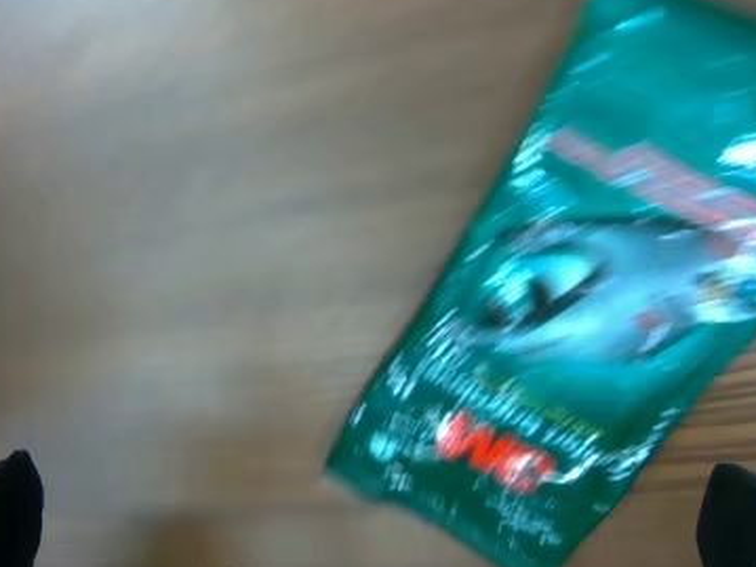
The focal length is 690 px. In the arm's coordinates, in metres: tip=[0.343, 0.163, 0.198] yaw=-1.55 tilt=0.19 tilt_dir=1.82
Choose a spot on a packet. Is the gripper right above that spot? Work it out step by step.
Packet: at (717, 163)
Spot straight below the gripper: (466, 101)
Offset right in the image ≈ 0.095 m
Offset up in the image ≈ -0.012 m
Image right, in the arm's axes = (cos(yaw), sin(yaw)) = (cos(-1.55), sin(-1.55)) = (0.021, -1.000)
Image up, in the arm's axes = (-sin(yaw), cos(yaw)) = (1.000, 0.021)
Move = offset right × image right + offset up × image up = 0.095 × (0.021, -1.000) + (-0.012) × (1.000, 0.021) = (-0.010, -0.095) m
Goal = tip + move = (0.343, 0.163) + (-0.010, -0.095) = (0.333, 0.068) m
Length of the move = √((-0.010)² + (-0.095)²) = 0.096 m
Lined up (within 0.02 m)? 0.096 ≥ 0.02, so no
